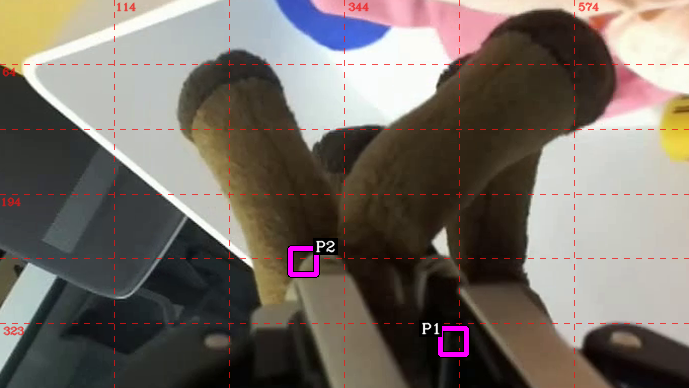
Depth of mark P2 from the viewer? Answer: About 5.7 inches.
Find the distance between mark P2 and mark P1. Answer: Best guess: 1.2 inches.
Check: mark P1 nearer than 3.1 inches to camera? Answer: no
